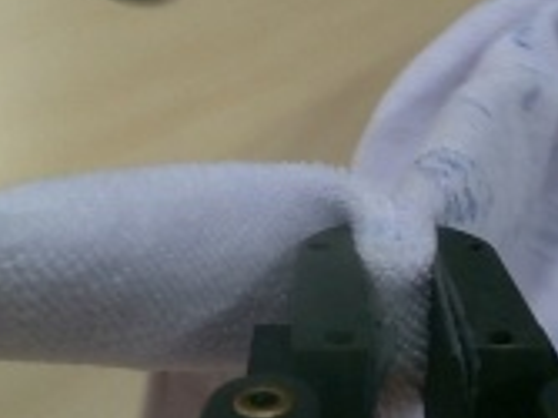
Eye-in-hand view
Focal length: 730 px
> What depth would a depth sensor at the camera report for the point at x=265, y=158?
approx. 0.331 m
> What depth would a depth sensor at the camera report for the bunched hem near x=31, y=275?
approx. 0.099 m
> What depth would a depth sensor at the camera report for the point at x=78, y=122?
approx. 0.327 m
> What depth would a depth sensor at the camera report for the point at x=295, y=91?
approx. 0.371 m
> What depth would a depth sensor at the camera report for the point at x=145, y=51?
approx. 0.374 m
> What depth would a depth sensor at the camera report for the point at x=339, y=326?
approx. 0.080 m
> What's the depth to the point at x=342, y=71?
approx. 0.393 m
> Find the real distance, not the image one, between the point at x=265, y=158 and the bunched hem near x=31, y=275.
approx. 0.235 m
